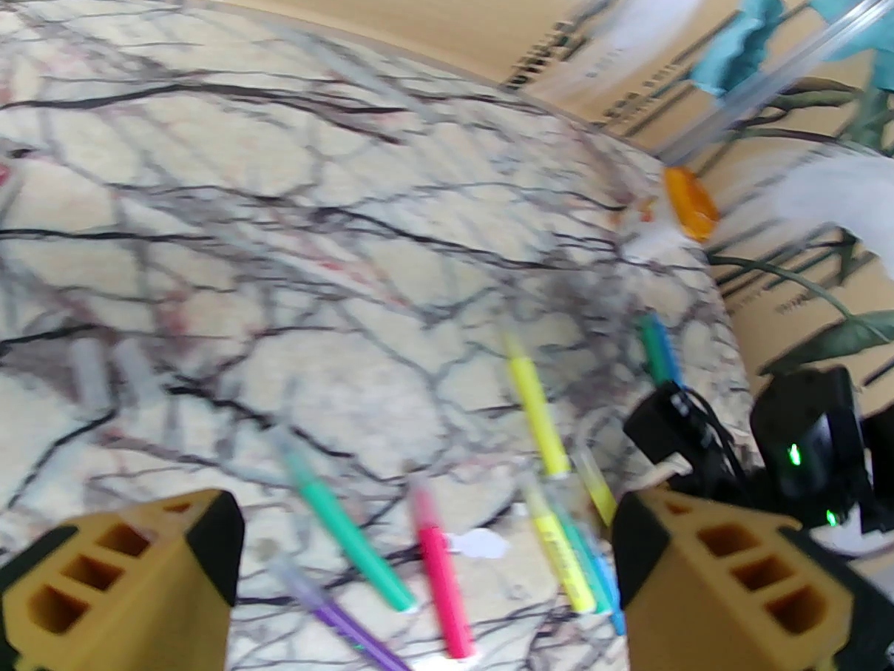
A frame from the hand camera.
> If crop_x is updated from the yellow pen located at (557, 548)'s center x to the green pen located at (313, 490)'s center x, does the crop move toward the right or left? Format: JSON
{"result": "left"}
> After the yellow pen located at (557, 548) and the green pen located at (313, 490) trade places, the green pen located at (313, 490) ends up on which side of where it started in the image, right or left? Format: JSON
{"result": "right"}
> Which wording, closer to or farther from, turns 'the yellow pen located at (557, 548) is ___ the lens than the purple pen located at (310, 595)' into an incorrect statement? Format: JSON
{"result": "closer to"}
